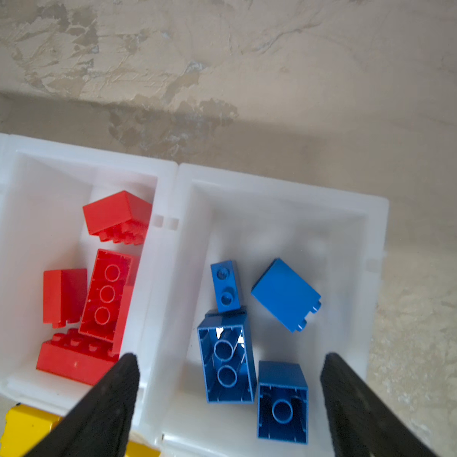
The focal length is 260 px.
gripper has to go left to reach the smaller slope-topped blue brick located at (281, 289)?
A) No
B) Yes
A) No
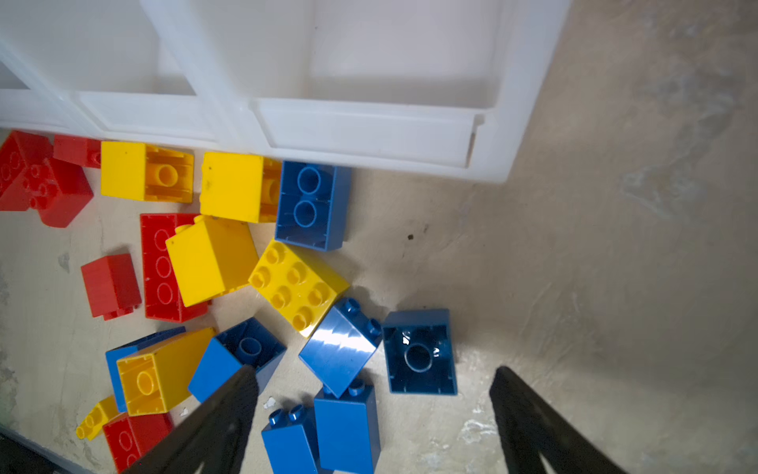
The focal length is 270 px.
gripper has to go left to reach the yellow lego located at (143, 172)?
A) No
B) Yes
B) Yes
